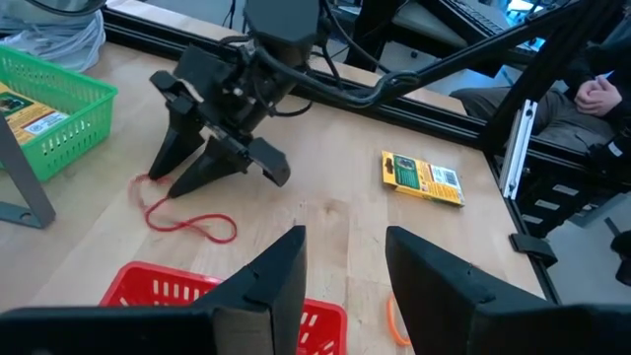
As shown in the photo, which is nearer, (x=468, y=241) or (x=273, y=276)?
(x=273, y=276)

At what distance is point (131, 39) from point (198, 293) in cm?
44.7

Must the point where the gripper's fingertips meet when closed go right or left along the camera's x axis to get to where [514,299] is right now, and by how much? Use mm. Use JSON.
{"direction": "right", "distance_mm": 26}

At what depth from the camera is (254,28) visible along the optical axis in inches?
10.29

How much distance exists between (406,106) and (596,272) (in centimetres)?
179.2

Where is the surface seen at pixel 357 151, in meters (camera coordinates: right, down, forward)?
(0.056, -0.042, 0.452)

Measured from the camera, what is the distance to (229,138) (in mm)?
312

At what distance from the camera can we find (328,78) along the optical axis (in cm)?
54.0

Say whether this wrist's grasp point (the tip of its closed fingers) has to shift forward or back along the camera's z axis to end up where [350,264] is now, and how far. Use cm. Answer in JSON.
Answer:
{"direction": "forward", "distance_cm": 20.5}

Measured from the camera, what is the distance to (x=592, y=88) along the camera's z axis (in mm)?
1124

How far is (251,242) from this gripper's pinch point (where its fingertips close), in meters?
0.21

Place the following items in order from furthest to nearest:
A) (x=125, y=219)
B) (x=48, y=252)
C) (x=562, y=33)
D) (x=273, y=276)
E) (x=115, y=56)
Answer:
1. (x=115, y=56)
2. (x=562, y=33)
3. (x=125, y=219)
4. (x=48, y=252)
5. (x=273, y=276)

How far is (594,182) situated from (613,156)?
54 mm

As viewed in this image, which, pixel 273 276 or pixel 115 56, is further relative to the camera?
pixel 115 56

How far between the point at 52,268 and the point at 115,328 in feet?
0.92

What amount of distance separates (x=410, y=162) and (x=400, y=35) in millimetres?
504

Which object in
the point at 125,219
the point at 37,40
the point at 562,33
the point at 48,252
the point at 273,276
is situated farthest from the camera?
the point at 562,33

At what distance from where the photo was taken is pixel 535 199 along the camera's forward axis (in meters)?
0.58

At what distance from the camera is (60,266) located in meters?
0.24

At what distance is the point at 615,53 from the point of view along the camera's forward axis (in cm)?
120.0

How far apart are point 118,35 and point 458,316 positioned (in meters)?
0.59

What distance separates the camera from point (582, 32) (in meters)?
0.41

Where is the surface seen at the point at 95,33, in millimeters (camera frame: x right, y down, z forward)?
(-300, -199, 424)

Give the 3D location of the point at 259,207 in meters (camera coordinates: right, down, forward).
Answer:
(-0.061, 0.028, 0.337)

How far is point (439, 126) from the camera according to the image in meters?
0.53

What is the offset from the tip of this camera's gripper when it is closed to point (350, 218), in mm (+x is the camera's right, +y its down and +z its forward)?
(26, 23, 250)
